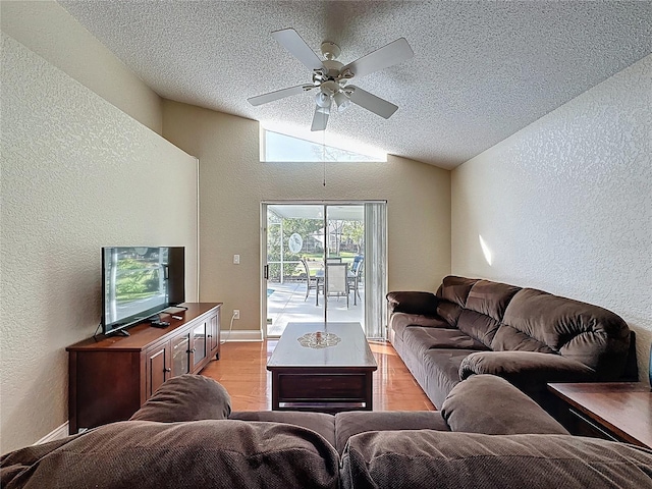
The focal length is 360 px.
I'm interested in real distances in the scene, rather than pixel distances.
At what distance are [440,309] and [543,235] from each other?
5.52 feet

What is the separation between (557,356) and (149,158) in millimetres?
3908

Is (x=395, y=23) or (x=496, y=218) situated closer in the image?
(x=395, y=23)

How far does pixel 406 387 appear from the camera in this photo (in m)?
3.41

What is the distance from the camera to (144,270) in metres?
3.21

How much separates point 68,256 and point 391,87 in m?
2.87

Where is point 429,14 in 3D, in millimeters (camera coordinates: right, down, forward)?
(624, -1386, 2143)

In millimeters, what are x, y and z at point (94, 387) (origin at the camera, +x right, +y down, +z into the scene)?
(-1623, 1002, 2486)

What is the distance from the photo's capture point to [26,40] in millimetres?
2812

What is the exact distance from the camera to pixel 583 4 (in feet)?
5.86

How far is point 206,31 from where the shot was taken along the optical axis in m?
2.90

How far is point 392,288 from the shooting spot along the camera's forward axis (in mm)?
5156

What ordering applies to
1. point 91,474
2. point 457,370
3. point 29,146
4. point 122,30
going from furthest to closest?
1. point 122,30
2. point 457,370
3. point 29,146
4. point 91,474

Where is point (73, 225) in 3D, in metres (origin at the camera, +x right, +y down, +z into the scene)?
(-1.81, -0.14, 2.55)

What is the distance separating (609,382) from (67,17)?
4977 mm

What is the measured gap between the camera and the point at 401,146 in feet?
15.2

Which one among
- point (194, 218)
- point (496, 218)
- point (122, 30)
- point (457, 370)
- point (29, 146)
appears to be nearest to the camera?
point (29, 146)

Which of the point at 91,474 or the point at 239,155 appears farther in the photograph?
the point at 239,155

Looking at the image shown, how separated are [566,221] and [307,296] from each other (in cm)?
359

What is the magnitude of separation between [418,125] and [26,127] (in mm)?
3327

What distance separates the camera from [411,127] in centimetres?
394

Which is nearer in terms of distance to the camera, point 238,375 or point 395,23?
point 395,23

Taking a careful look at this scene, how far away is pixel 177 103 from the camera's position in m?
5.01
